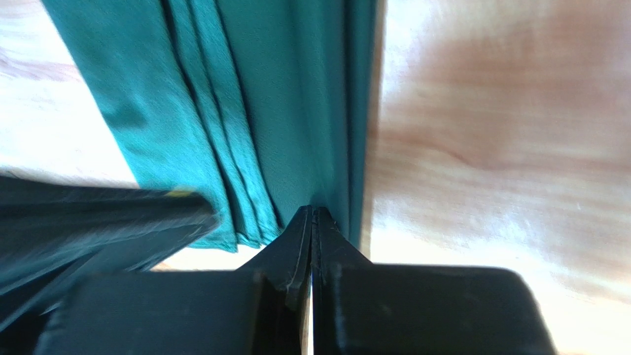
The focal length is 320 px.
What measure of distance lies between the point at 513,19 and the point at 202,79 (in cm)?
11.8

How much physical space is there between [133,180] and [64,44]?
11.1cm

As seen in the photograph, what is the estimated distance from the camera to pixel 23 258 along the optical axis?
2.92 inches

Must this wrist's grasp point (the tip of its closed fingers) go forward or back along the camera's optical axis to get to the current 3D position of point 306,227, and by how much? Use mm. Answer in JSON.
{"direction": "back", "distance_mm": 34}

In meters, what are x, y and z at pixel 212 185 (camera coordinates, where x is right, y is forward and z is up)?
(-0.057, 0.182, -0.005)

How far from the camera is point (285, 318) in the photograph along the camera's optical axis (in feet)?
0.167

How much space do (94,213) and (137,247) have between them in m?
0.018

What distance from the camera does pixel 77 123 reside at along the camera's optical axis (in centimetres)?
24.6

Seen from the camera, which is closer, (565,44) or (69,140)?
(565,44)

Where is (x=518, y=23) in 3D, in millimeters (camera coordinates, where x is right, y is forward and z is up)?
(51, 77, 37)

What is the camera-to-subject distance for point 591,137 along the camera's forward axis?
84 mm

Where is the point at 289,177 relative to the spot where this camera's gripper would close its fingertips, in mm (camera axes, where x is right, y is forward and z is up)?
(-10, 3, 17)

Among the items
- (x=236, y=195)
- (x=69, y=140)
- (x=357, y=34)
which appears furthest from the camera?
(x=69, y=140)

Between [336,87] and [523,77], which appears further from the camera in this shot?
[336,87]

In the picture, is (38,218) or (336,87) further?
(336,87)

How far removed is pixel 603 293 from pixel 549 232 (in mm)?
30

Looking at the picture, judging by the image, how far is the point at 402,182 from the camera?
0.124m

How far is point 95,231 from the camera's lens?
3.30 inches

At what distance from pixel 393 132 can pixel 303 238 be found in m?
0.048

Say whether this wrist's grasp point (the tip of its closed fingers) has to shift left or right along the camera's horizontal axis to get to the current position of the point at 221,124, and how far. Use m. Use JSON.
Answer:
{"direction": "left", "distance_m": 0.043}

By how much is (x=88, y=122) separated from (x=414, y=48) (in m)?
0.241

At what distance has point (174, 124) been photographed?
17.1cm

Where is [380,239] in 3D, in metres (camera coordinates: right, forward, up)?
(0.033, 0.149, -0.030)

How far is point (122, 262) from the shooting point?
10.1 cm

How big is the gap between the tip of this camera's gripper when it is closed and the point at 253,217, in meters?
0.047

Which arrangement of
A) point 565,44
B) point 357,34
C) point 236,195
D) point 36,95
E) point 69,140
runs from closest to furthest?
point 565,44, point 357,34, point 236,195, point 36,95, point 69,140

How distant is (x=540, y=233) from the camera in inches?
4.21
